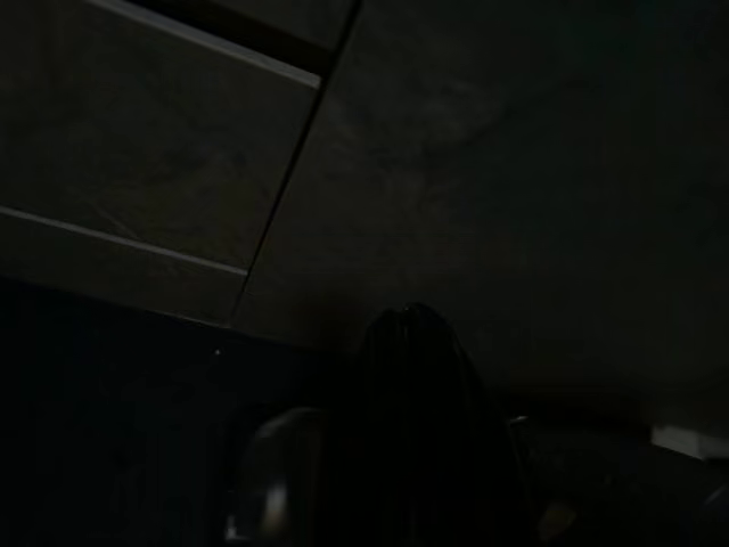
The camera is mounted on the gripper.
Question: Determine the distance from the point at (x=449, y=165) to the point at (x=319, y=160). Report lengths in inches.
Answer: 2.7 inches

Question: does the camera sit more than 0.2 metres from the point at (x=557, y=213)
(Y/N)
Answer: Y

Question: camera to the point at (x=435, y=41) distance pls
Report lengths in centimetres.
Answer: 17.2 centimetres

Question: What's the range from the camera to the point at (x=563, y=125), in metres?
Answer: 0.201 metres

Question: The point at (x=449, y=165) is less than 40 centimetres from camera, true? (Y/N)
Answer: Y

